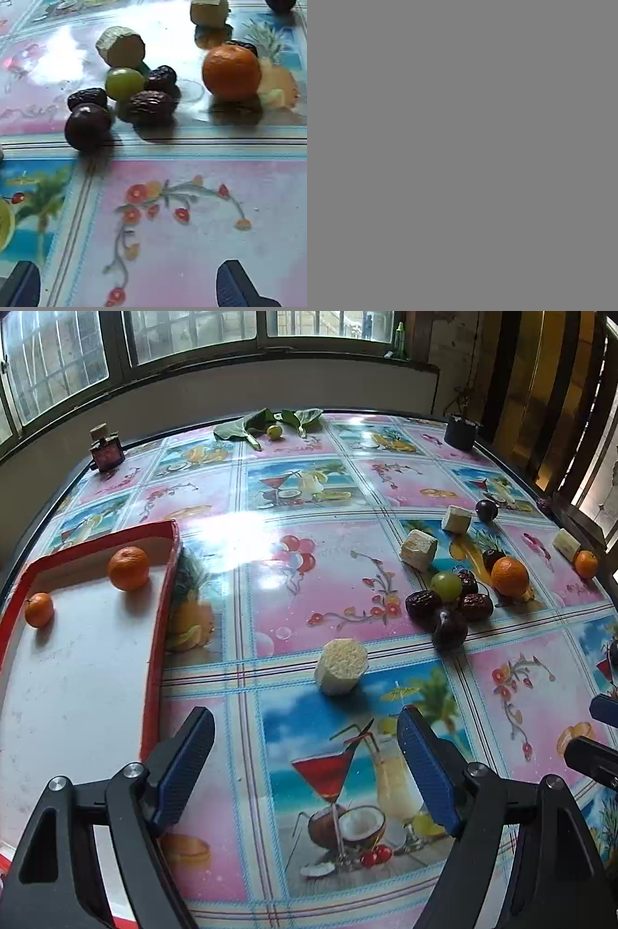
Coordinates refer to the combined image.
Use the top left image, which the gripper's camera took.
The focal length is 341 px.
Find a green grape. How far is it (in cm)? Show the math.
Pixel: (125, 82)
Opposite edges: (104, 85), (144, 85)
Span in pixels = 144 - 104 = 40 px
True span: about 2.7 cm
Distance = focal length * true span / span in pixels = 341 * 2.7 / 40 = 23.0 cm
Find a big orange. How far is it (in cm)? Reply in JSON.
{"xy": [231, 72], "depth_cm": 18.3}
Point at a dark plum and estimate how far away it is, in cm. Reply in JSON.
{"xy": [87, 127], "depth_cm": 20.1}
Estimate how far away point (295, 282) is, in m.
0.14
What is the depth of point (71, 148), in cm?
22.2
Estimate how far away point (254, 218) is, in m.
0.16
